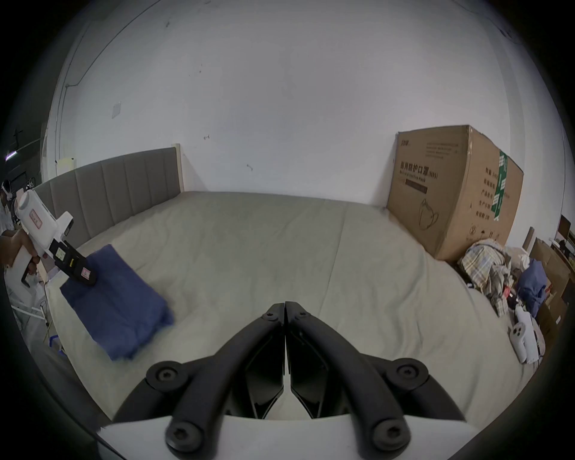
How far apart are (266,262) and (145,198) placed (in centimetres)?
95.2

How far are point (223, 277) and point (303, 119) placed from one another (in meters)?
0.954

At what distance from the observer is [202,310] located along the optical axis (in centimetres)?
28.8

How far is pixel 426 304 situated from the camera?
29.6 centimetres

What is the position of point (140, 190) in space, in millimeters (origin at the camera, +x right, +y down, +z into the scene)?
(-887, -240, 758)

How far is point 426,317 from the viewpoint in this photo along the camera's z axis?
0.263 m

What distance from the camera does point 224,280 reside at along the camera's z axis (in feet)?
1.208

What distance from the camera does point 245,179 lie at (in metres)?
1.094

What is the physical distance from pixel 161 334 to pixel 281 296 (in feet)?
0.840

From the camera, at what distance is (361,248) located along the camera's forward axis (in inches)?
20.76

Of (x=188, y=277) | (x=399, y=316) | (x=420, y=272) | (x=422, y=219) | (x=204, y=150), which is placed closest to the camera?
(x=399, y=316)

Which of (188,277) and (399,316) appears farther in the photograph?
(188,277)

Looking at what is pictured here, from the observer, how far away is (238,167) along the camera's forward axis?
106.6cm

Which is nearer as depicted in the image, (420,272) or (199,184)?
(420,272)

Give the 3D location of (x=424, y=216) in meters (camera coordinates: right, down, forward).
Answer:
(0.589, -0.060, 0.580)

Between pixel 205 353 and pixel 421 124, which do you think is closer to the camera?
pixel 205 353

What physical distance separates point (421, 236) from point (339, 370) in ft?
2.548

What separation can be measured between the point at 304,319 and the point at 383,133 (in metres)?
1.140

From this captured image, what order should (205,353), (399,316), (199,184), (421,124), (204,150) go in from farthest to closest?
1. (199,184)
2. (204,150)
3. (421,124)
4. (399,316)
5. (205,353)

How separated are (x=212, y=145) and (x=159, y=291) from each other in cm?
105.1

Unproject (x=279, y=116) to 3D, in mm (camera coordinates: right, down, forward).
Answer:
(-47, -694, 889)

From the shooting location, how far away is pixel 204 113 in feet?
3.021

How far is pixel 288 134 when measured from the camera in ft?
3.059
